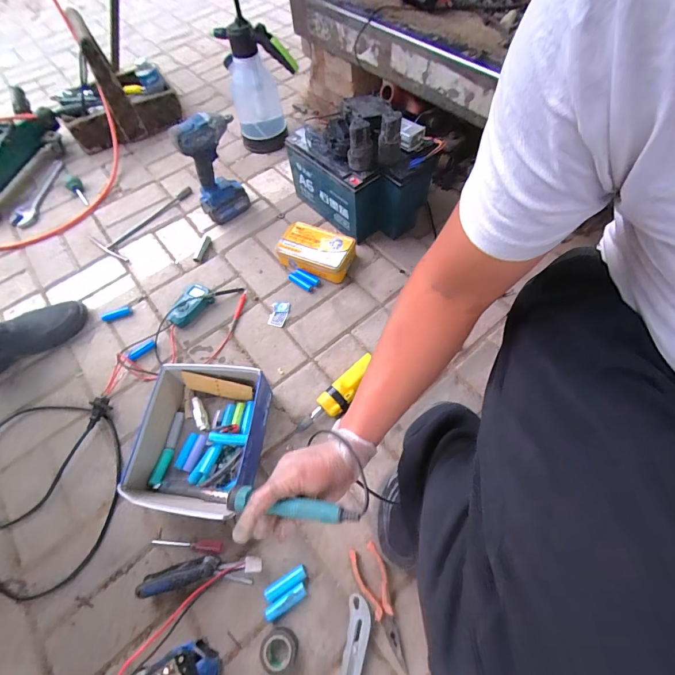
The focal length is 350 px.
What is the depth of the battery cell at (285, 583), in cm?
54.0
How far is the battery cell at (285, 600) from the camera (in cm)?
53.0
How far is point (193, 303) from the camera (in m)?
0.784
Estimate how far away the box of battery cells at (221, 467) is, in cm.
61.5
